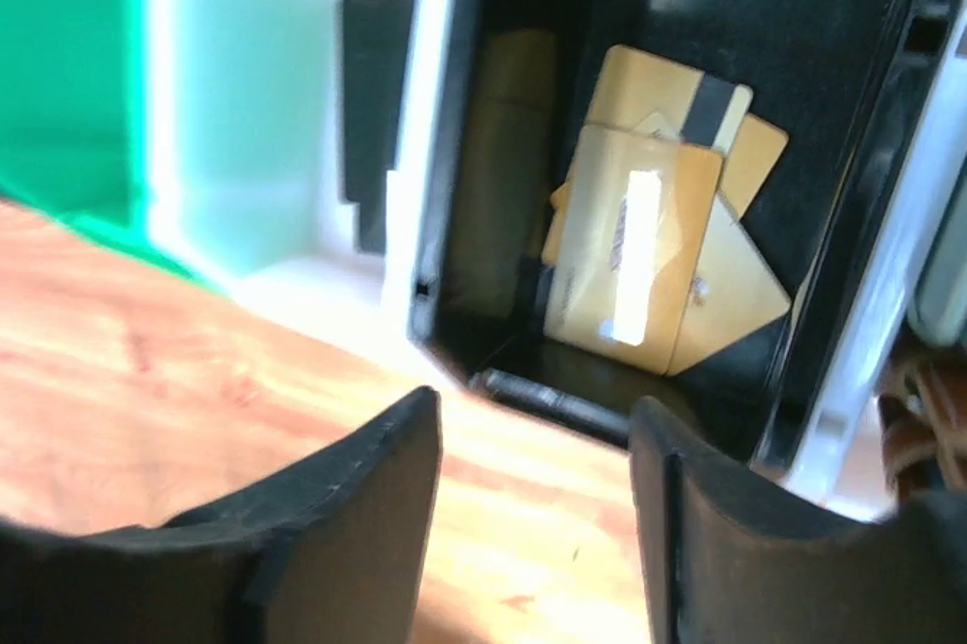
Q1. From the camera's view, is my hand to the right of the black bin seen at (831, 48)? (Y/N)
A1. N

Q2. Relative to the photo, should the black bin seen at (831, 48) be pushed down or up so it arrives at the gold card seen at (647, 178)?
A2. down

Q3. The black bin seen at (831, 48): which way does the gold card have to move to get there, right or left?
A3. right

